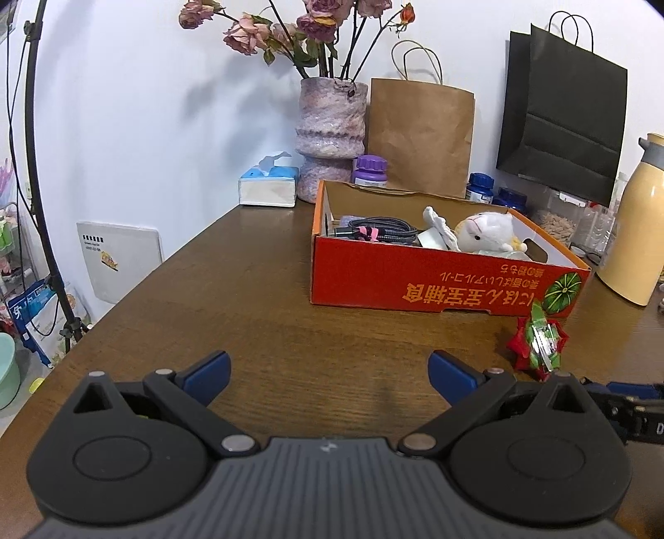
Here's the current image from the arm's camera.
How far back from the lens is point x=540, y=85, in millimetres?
Close to 392 millimetres.
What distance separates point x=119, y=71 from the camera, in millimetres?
Maybe 573 millimetres.
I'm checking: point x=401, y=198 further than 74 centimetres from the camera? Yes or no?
no
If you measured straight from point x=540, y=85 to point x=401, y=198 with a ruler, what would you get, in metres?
Just about 0.371 metres.
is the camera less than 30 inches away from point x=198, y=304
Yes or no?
yes
